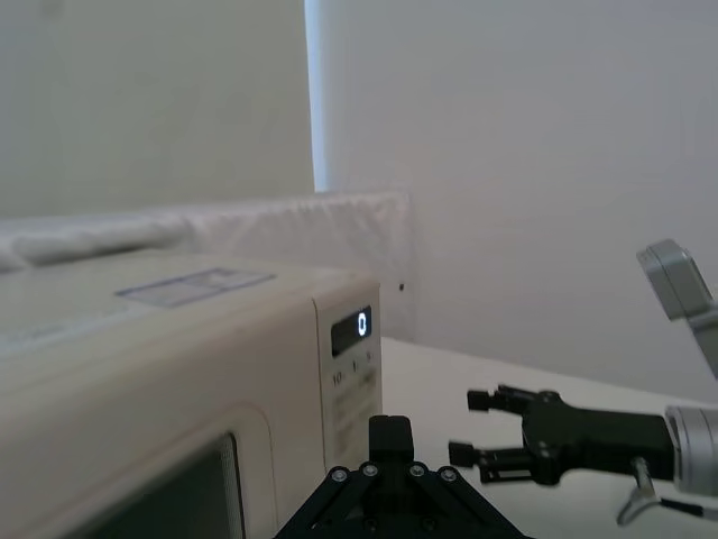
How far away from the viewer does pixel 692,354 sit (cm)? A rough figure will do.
~75 cm
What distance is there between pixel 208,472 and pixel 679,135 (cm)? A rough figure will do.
~80 cm
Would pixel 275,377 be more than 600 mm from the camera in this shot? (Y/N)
N
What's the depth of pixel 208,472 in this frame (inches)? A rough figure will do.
~9 in
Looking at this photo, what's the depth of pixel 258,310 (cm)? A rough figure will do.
~26 cm
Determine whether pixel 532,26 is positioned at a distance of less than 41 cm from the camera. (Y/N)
N
